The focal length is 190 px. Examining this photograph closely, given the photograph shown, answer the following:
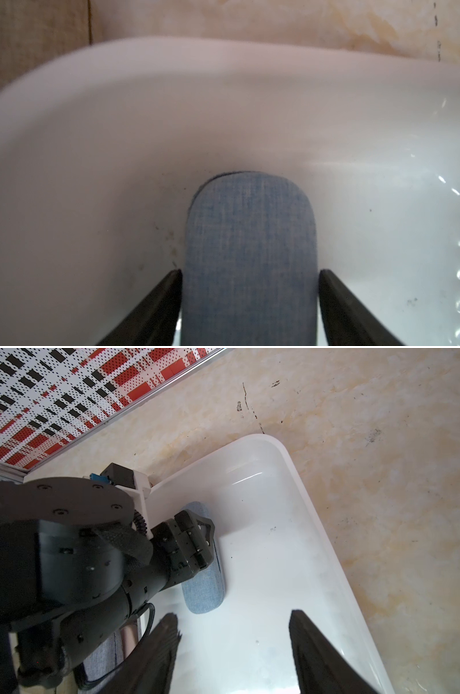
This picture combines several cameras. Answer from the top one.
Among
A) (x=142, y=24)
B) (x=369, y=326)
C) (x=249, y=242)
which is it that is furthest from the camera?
(x=142, y=24)

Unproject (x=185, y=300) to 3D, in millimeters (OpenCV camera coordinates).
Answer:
(-17, 47, 80)

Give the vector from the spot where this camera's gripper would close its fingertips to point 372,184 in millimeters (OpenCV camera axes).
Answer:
(77, -43, 14)

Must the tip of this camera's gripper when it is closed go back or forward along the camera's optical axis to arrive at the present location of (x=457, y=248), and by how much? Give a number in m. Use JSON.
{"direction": "forward", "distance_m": 0.019}

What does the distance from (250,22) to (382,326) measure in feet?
0.486

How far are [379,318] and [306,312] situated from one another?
0.269 feet

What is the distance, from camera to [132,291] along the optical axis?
0.351 ft

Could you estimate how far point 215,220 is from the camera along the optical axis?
84mm

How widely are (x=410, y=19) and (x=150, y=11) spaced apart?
17.8cm

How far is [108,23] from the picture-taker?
0.109 meters

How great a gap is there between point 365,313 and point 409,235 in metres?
0.084

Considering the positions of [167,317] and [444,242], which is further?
[444,242]

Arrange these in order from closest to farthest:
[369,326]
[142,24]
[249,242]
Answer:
[369,326]
[249,242]
[142,24]

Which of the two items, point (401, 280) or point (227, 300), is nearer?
point (227, 300)

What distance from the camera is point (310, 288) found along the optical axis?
79 mm

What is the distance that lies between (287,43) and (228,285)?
130 mm

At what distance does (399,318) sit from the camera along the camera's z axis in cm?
11.6

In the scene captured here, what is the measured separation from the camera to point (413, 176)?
10.9cm

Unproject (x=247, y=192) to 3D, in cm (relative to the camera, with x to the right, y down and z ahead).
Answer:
(0.8, 0.8, 8.6)

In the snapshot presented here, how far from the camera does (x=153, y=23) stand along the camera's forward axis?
0.365ft

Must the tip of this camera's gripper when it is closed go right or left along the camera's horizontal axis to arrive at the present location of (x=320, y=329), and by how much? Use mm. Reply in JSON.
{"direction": "right", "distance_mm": 36}

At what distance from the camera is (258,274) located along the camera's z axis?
7.9 cm

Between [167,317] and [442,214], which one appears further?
[442,214]

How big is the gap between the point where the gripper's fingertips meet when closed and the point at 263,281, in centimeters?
2.0

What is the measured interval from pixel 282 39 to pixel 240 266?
0.123 m

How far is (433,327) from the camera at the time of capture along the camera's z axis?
4.57 inches

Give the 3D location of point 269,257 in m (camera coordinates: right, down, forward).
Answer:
(0.017, 0.033, 0.080)
